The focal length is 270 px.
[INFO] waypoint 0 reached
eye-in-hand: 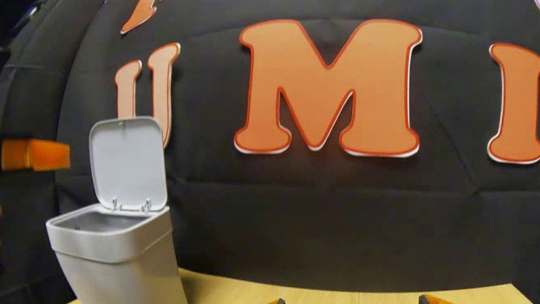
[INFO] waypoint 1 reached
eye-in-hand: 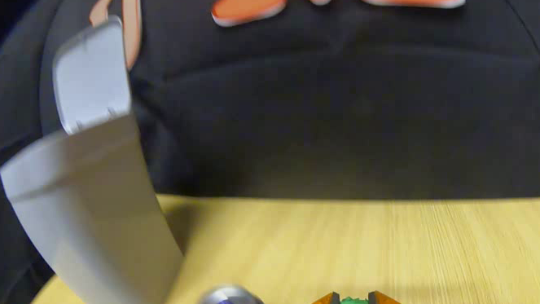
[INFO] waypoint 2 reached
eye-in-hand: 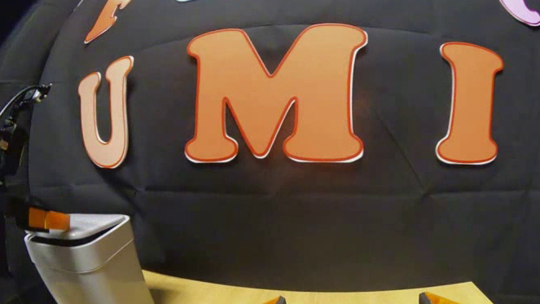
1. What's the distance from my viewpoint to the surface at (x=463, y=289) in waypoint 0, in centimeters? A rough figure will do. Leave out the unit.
52
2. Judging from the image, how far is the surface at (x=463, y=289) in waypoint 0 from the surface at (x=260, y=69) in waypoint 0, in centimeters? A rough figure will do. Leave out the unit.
91
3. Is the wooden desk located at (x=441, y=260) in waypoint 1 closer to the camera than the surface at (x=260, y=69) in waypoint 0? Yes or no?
Yes
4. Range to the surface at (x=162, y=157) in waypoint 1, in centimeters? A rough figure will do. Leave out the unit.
63
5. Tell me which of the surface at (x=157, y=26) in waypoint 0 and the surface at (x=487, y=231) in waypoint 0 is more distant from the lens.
surface at (x=157, y=26) in waypoint 0
